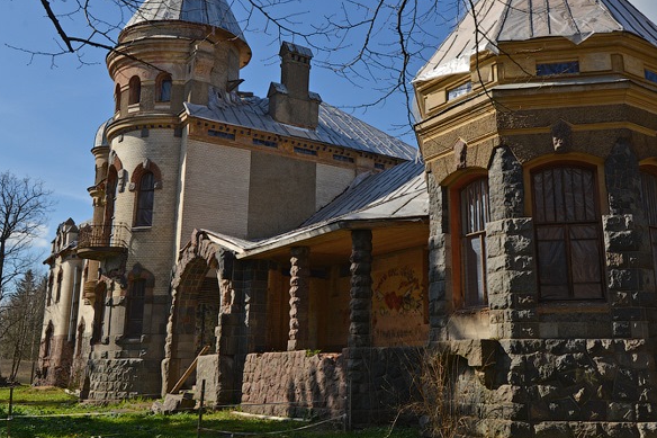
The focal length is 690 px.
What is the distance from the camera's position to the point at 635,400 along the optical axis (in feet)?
32.7

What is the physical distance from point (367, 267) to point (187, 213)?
1125 centimetres

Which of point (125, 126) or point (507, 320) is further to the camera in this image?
point (125, 126)

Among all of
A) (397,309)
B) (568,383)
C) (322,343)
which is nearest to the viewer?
(568,383)

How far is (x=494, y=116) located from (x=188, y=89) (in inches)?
647

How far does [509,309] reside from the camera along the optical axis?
10.9m

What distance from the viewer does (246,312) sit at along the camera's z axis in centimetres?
1946

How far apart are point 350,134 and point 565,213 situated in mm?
18009

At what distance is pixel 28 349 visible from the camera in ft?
220

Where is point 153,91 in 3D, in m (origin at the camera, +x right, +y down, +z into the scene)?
(-6.45, -4.73, 26.06)

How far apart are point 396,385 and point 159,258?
13353 mm

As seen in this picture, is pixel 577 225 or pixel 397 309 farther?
pixel 397 309

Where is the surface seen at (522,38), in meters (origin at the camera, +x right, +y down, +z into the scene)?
(3.39, -3.15, 11.70)

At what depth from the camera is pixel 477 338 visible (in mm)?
11311

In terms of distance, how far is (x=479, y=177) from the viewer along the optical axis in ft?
40.2

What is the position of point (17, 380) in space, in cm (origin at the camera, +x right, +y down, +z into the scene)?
(-1996, 1034, 4688)

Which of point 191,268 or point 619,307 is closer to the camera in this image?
point 619,307

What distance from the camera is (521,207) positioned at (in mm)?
11157

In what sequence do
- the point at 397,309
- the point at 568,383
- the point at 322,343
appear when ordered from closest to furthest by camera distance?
the point at 568,383, the point at 397,309, the point at 322,343

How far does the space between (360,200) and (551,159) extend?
477 inches

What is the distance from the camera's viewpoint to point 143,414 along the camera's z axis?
720 inches

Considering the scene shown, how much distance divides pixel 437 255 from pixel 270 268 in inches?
322

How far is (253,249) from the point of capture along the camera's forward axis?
18551mm
